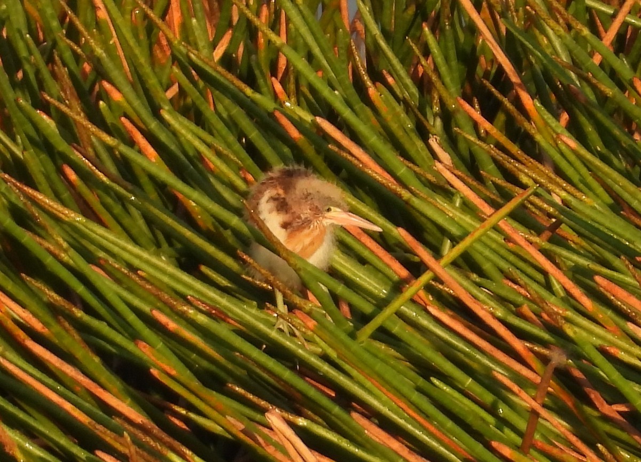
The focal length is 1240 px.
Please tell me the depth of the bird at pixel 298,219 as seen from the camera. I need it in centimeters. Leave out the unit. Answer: 103
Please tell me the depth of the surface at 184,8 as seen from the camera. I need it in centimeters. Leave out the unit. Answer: 112
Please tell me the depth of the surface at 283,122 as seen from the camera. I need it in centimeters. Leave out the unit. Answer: 104
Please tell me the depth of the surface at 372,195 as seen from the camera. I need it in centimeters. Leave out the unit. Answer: 105
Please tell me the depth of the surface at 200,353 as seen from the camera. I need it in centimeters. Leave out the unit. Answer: 90
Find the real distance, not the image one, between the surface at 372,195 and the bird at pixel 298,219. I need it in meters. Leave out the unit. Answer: 0.07
